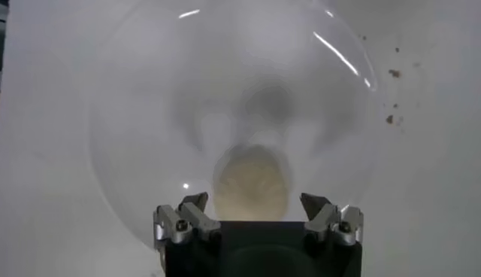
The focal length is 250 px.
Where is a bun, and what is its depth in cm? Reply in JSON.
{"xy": [250, 183], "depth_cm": 28.0}
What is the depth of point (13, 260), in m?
0.27
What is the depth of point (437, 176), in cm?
30.0
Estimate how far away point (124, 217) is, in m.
0.28
